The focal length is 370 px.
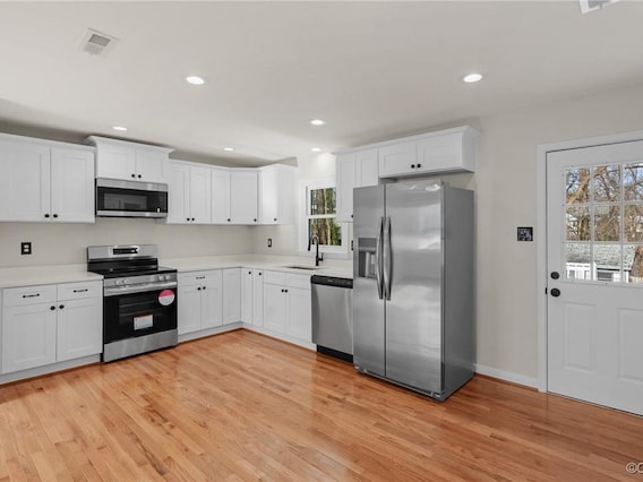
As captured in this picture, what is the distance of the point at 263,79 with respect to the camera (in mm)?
2690

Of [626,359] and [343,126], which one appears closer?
[626,359]

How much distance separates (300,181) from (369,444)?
3794 millimetres

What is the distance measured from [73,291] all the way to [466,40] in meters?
4.10

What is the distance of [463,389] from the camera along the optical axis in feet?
10.6

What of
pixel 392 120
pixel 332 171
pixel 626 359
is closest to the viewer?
pixel 626 359

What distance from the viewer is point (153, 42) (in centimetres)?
219

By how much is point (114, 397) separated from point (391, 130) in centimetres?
361

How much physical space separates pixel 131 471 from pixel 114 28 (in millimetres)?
2516

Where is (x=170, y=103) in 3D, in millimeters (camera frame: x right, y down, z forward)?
(-1293, -1181, 3215)

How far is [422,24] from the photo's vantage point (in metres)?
1.94

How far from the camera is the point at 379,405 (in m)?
2.97

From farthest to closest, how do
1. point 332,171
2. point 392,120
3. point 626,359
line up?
point 332,171
point 392,120
point 626,359

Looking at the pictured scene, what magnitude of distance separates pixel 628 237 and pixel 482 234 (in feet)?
3.63

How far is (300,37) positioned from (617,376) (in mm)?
3341

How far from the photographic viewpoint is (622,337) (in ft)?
9.05

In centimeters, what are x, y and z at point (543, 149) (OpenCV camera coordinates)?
(192, -79, 311)

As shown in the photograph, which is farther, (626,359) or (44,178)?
(44,178)

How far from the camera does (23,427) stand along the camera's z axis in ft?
8.95

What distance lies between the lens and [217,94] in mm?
2982

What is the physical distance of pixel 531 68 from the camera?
95.1 inches

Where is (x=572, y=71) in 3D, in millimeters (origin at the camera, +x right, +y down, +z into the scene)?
(1714, -1156, 2454)

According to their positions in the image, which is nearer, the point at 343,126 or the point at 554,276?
the point at 554,276
